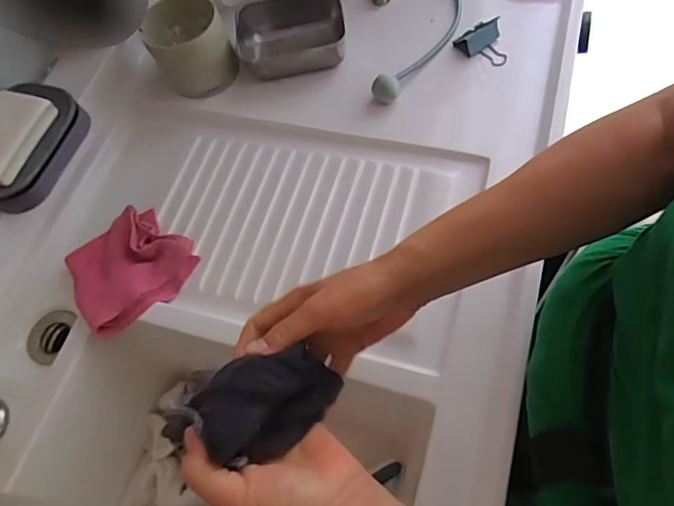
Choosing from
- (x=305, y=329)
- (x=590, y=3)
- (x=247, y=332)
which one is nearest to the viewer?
(x=305, y=329)

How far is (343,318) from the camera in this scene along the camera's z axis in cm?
36.0

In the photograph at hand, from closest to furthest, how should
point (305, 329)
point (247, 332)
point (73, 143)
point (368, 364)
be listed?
point (305, 329)
point (247, 332)
point (368, 364)
point (73, 143)

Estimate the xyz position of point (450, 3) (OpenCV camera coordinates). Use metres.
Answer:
(0.154, -0.339, 0.666)

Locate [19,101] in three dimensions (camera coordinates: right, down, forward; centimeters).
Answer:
(-34.5, -16.5, 57.4)

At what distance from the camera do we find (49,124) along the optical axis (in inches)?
23.12

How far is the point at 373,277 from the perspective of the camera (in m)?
0.355

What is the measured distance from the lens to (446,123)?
671mm

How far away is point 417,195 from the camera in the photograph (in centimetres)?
57.2

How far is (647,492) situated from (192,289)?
0.448m

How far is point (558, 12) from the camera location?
26.01 inches

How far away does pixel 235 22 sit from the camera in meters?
0.636

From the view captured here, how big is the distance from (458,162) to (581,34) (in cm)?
41.7

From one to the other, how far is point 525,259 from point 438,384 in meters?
0.155

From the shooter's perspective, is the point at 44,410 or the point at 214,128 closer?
the point at 44,410

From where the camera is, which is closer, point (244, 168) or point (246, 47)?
point (244, 168)

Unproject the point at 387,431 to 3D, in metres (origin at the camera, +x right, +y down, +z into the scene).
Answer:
(0.062, 0.219, 0.608)

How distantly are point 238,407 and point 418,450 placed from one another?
35.6cm

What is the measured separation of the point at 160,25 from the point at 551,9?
517 millimetres

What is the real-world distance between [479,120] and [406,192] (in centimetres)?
18.1

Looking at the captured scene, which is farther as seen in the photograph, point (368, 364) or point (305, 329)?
point (368, 364)

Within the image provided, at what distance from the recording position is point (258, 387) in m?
0.326

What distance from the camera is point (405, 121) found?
0.684m
